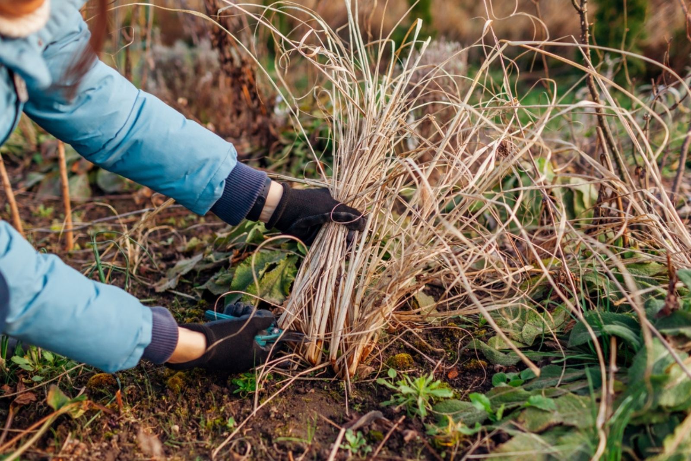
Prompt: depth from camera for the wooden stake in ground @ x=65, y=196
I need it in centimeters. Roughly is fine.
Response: 190 centimeters

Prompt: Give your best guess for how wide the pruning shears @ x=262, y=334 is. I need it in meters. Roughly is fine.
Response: 0.05 meters

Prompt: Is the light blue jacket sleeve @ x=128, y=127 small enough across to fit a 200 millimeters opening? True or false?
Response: True

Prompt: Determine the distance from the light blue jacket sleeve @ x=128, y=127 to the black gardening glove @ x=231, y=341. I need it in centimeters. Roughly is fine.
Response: 38 centimeters

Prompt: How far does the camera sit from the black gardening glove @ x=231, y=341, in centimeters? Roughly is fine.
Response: 134 centimeters

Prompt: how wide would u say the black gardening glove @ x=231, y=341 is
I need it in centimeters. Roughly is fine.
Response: 9 centimeters

